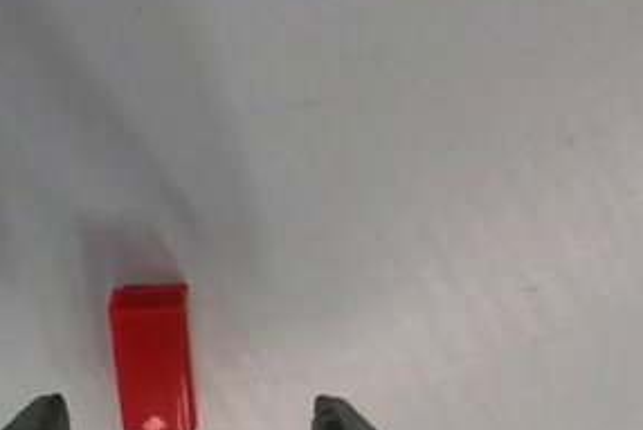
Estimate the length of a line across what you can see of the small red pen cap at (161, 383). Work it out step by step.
Physical size ≈ 1.2 cm
Endpoints: (117, 387), (191, 381)
Size in the image = √((191 − 117)² + (387 − 381)²) = 74 px
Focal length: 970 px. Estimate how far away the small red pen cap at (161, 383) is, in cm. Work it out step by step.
Distance = focal length × physical size / size in the image = 970 × 1.2 / 74 = 15.7 cm
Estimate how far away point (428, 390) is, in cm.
17.2
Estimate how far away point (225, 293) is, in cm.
16.6
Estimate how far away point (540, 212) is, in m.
0.16
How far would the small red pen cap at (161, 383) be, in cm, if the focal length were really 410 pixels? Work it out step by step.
Distance = focal length × physical size / size in the image = 410 × 1.2 / 74 = 6.6 cm
